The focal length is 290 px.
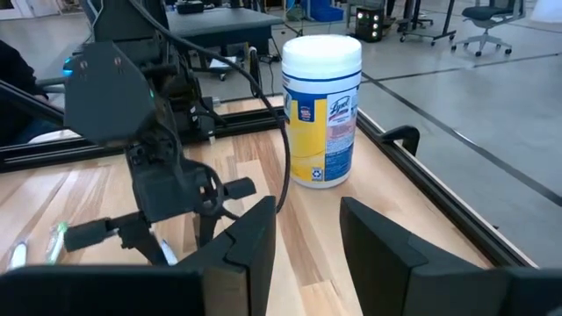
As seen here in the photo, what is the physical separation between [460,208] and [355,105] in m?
0.198

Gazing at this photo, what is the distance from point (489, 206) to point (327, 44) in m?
1.637

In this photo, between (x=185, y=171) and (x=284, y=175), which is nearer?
(x=185, y=171)

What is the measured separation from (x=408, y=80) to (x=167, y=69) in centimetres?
328.8

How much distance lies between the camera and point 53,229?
41.1cm

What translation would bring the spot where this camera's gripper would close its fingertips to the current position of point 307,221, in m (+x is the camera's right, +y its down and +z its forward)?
(0.027, 0.069, 0.289)

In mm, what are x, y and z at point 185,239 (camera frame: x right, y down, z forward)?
(-129, 109, 385)

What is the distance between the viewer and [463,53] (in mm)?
3728

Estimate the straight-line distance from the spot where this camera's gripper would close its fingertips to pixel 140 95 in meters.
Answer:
0.169

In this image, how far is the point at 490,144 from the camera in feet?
6.631

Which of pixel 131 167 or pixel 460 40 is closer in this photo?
pixel 131 167

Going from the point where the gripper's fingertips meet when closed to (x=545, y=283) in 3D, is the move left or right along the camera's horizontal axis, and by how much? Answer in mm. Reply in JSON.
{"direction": "right", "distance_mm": 22}

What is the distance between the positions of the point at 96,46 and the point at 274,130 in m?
0.424

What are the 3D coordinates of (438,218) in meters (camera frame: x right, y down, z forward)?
(0.216, 0.081, 0.389)

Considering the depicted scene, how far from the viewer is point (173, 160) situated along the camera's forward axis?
0.258 m

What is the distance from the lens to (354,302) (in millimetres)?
300

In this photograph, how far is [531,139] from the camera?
2.041 meters

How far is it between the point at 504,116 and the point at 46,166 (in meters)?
2.941

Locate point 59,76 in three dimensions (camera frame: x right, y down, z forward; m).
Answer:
(-0.628, -0.232, 0.799)

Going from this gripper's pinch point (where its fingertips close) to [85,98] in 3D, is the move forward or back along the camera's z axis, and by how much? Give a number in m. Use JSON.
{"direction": "forward", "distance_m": 0.096}

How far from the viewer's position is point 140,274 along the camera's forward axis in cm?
3.6

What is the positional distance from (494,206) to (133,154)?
183.7cm

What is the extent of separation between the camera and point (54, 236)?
15.71 inches

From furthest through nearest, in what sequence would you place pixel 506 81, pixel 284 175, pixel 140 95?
pixel 506 81 > pixel 284 175 > pixel 140 95

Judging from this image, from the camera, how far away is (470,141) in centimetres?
205.8

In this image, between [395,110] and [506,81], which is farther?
[506,81]

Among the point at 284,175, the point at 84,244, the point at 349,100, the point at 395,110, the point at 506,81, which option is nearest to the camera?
the point at 84,244
